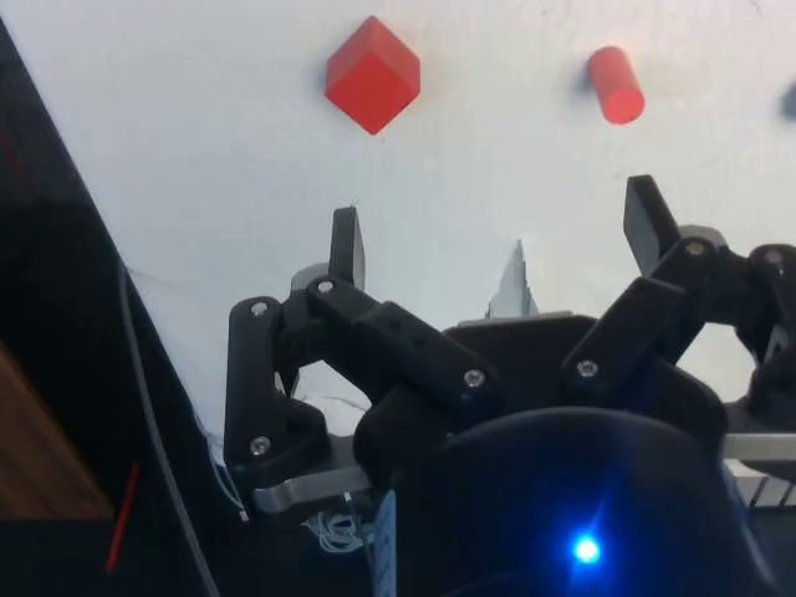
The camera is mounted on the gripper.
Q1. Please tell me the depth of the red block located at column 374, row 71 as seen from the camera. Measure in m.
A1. 0.516 m

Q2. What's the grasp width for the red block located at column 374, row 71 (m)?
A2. 0.064 m

